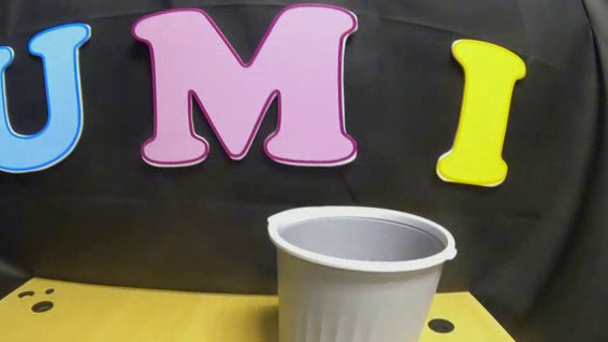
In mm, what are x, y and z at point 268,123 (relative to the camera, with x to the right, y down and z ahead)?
(-54, -86, 537)

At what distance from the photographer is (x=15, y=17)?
0.416m

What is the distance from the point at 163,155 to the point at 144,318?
1.095 ft

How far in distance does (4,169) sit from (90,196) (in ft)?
0.651

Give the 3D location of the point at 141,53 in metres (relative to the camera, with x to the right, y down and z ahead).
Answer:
(-0.248, -0.231, 0.487)

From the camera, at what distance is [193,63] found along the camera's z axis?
500 mm

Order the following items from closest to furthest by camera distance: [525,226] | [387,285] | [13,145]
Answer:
[387,285]
[13,145]
[525,226]

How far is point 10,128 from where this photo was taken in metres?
0.454

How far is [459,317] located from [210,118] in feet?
1.985

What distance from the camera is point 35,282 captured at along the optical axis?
57.8 centimetres

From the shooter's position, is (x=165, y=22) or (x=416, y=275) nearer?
(x=416, y=275)

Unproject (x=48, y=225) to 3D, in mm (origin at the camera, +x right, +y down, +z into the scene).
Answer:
(-499, 101, 533)

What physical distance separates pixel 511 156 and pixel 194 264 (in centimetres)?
66.2

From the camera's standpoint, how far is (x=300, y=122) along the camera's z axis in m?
0.542

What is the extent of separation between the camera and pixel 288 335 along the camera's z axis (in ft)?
1.173

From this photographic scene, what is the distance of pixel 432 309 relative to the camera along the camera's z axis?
594mm

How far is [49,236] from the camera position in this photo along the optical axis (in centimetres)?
53.9

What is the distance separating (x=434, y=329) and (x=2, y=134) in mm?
890

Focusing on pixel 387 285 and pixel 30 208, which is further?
pixel 30 208

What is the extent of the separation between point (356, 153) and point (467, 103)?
23.9 centimetres

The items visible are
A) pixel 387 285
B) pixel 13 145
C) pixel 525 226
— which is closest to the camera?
pixel 387 285

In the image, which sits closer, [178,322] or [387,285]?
[387,285]

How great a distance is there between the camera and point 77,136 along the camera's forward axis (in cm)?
49.3
